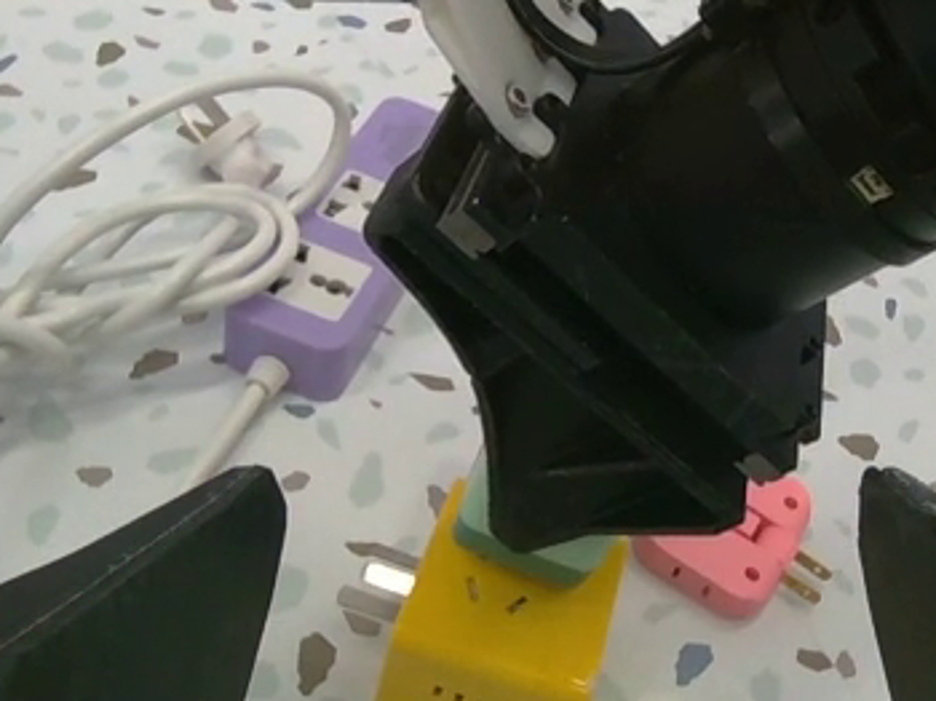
Which is horizontally closer to the right edge of the image, the yellow cube adapter at x=490, y=670 or the pink plug at x=734, y=571? -> the pink plug
Scanning the photo from top to bottom, which of the purple power strip at x=319, y=322 or the yellow cube adapter at x=490, y=670 would you reach last? -> the yellow cube adapter
Which direction, left or right, would a camera pan that heads toward the pink plug at x=734, y=571? -> right
Name the side of the purple power strip at x=319, y=322 where the yellow cube adapter at x=490, y=670 is, left or right. -> right
